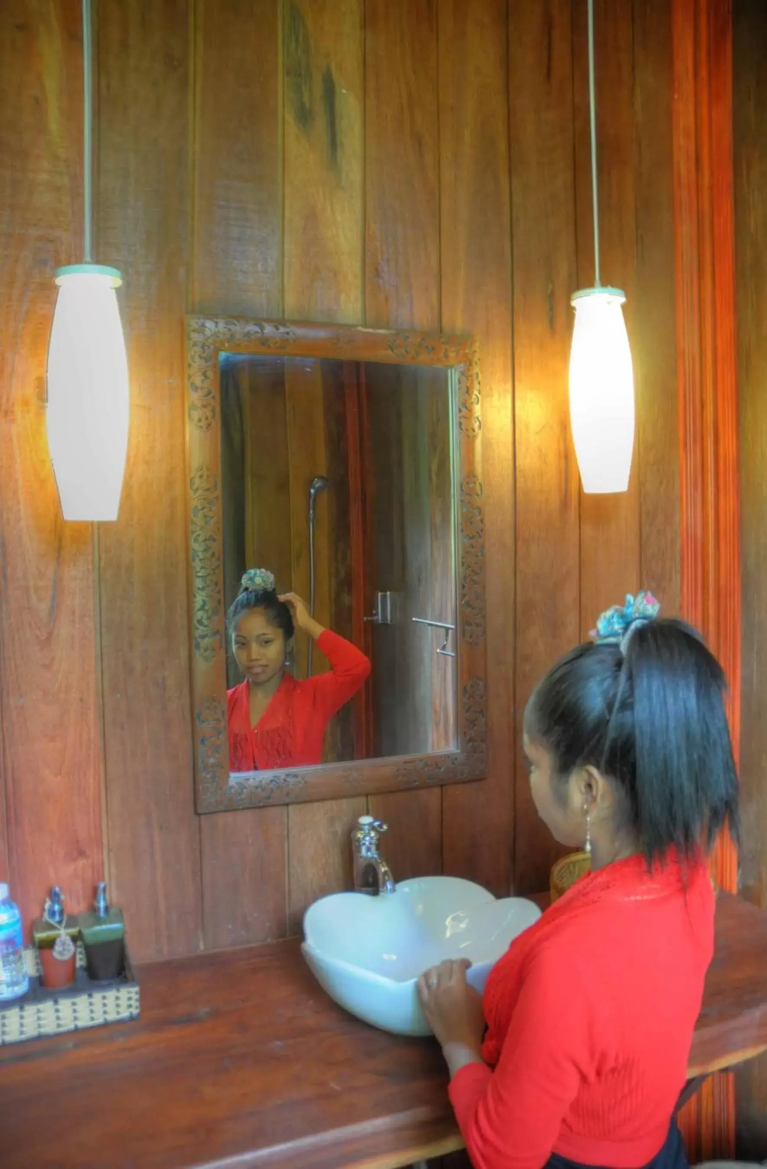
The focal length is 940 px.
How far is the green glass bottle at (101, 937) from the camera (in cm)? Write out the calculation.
Edge pixels: (97, 883), (112, 980)
Real size ≈ 13.8 cm
Apparent size = √((112 − 97)² + (980 − 883)²) = 98 px
Depth = focal length × real size / apparent size = 940 × 13.8 / 98 = 132.4 cm
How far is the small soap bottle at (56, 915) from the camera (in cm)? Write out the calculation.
Edge pixels: (52, 886), (52, 950)
Real size ≈ 9.1 cm
Apparent size = 950 − 886 = 64 px
Depth = focal length × real size / apparent size = 940 × 9.1 / 64 = 133.7 cm
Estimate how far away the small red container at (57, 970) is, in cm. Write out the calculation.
Edge pixels: (50, 948), (50, 990)
Real size ≈ 5.7 cm
Apparent size = 990 − 948 = 42 px
Depth = focal length × real size / apparent size = 940 × 5.7 / 42 = 127.6 cm
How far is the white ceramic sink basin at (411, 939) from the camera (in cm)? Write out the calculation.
Edge pixels: (303, 916), (540, 914)
Real size ≈ 37.3 cm
Apparent size = √((540 − 303)² + (916 − 914)²) = 237 px
Depth = focal length × real size / apparent size = 940 × 37.3 / 237 = 147.9 cm
